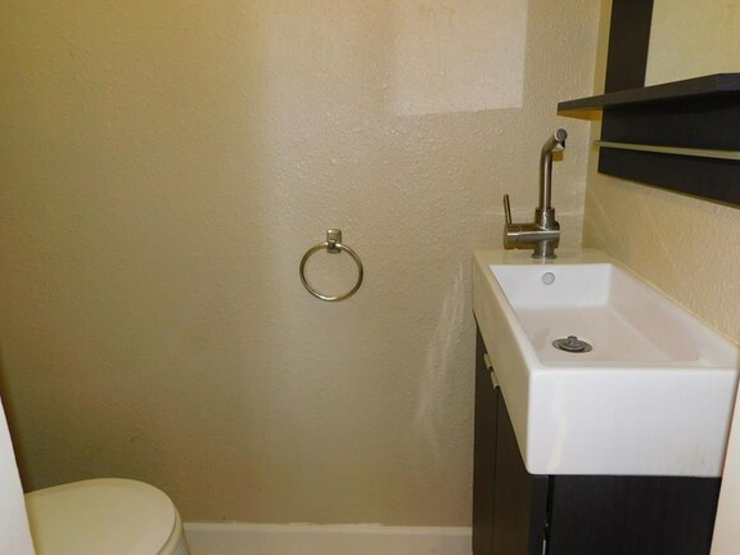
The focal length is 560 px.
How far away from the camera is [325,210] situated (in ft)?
5.05

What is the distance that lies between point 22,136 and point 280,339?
90cm

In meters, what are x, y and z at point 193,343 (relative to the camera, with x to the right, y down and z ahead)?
(-0.52, 0.20, 1.66)

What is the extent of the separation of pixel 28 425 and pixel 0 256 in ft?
1.77

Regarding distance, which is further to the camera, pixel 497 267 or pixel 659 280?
pixel 497 267

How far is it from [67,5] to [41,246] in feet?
2.14

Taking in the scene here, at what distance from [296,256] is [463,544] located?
1.05 meters

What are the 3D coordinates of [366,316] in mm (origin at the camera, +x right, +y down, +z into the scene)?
(-9, 113, 1615)

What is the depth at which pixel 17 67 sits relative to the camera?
1.50 meters

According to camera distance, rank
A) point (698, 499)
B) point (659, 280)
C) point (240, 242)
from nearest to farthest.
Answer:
point (698, 499)
point (659, 280)
point (240, 242)

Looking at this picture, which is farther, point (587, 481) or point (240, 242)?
point (240, 242)

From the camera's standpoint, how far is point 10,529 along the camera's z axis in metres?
0.52

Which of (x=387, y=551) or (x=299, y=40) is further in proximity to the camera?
(x=387, y=551)

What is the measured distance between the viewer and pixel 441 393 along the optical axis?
1.65 m

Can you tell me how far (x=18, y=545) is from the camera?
535 mm

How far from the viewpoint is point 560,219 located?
4.98ft

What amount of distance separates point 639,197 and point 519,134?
0.40 meters

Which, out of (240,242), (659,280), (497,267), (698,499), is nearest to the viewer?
(698,499)

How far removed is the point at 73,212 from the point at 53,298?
27 cm

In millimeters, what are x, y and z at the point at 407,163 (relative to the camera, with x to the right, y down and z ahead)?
(102, -304, 1497)

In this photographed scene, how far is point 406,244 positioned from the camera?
1556 mm

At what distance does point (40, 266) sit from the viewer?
164cm

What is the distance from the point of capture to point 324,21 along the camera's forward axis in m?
1.42
